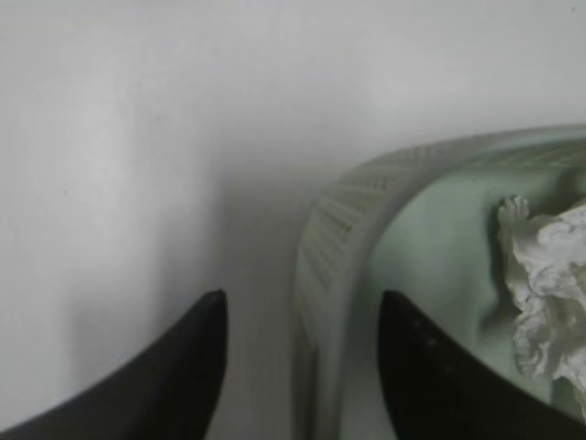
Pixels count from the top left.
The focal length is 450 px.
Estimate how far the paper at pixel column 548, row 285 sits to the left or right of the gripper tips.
8.7cm right

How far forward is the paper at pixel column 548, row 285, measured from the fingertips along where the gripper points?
4.0cm

